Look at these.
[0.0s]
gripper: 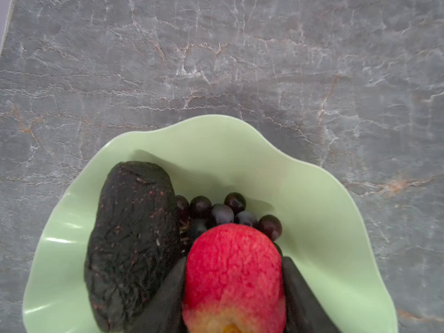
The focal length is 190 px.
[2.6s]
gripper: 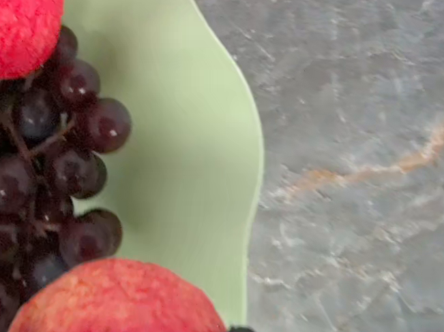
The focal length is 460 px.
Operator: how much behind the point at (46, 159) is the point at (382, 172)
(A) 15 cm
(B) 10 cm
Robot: B
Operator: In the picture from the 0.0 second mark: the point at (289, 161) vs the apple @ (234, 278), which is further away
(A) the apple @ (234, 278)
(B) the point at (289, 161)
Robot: B
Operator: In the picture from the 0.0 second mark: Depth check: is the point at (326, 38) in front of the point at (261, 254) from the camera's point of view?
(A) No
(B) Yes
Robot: A
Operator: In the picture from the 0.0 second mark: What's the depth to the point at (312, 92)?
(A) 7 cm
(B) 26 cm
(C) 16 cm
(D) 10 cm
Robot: C
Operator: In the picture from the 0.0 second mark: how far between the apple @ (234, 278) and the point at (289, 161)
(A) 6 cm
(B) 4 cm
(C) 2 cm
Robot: A
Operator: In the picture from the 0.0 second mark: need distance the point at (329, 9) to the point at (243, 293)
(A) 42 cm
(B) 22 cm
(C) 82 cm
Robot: B
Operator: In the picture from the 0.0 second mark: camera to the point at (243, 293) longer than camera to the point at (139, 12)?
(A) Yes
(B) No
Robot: B
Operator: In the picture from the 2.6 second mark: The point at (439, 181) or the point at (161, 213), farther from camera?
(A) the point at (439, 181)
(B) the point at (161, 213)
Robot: A
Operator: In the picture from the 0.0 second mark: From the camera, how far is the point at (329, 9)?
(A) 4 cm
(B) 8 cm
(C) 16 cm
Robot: C
